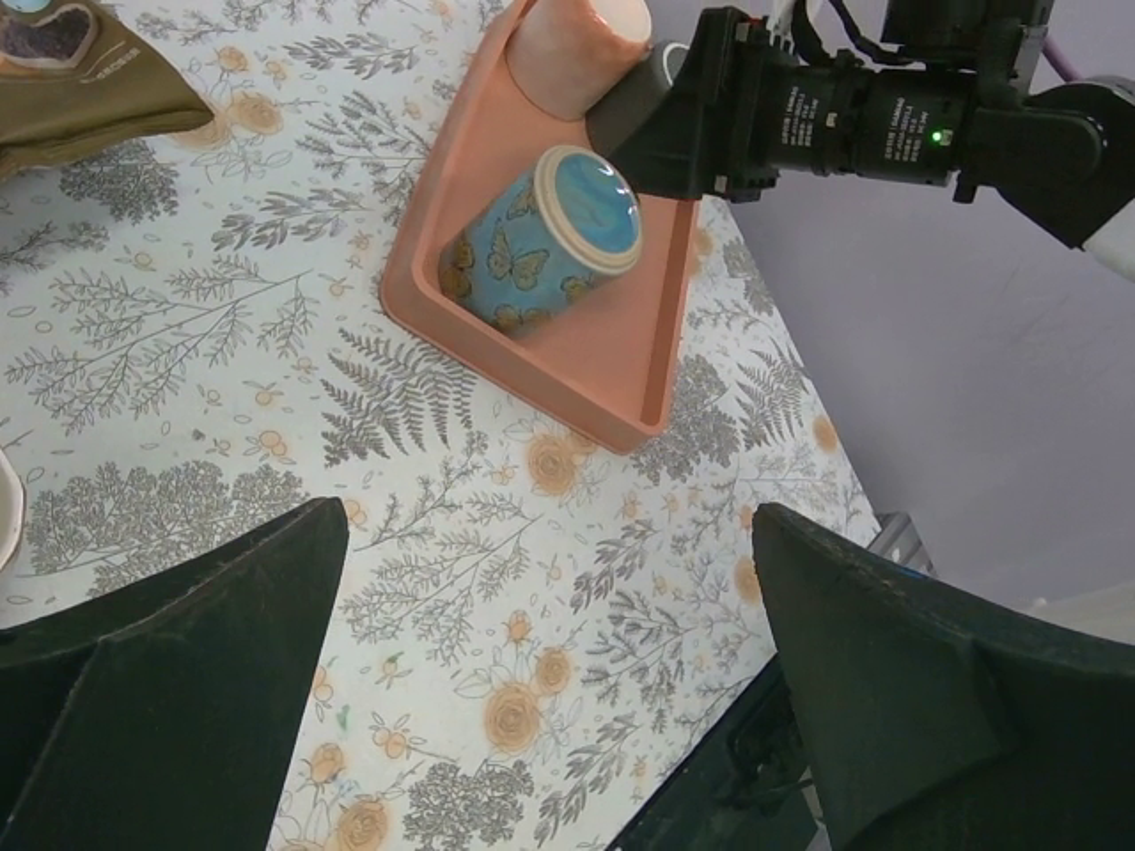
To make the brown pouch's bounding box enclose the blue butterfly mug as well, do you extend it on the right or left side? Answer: right
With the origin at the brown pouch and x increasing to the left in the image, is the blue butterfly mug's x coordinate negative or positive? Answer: negative
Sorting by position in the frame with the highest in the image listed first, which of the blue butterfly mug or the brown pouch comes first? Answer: the brown pouch
